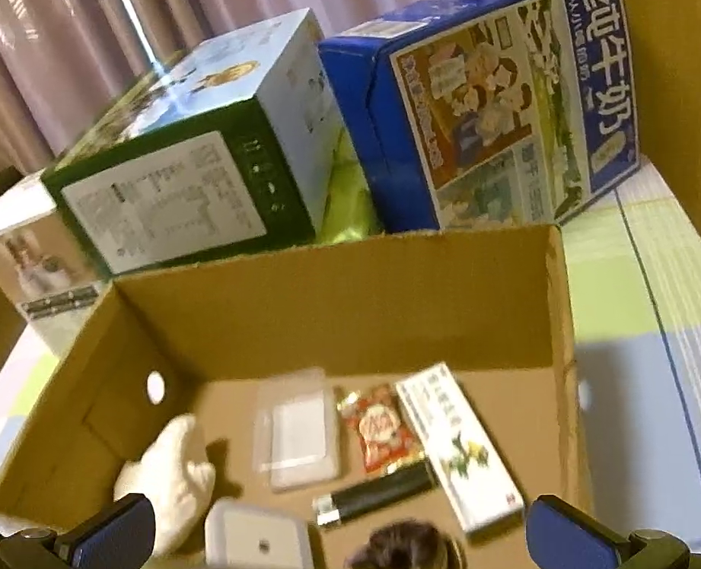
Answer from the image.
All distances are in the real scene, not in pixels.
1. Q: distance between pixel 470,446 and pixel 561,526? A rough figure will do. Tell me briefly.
roughly 10 in
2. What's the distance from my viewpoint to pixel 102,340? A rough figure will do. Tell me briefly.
Close to 16 in.
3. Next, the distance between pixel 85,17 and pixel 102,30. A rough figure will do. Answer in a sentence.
My estimate is 2 in.
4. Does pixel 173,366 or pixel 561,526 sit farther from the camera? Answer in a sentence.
Pixel 173,366 is the farther one.
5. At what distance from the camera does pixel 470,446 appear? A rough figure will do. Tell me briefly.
About 13 in.
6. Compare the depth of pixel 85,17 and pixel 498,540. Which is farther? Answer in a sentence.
Pixel 85,17 is farther.
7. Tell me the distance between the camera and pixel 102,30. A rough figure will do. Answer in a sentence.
It's 50 in away.
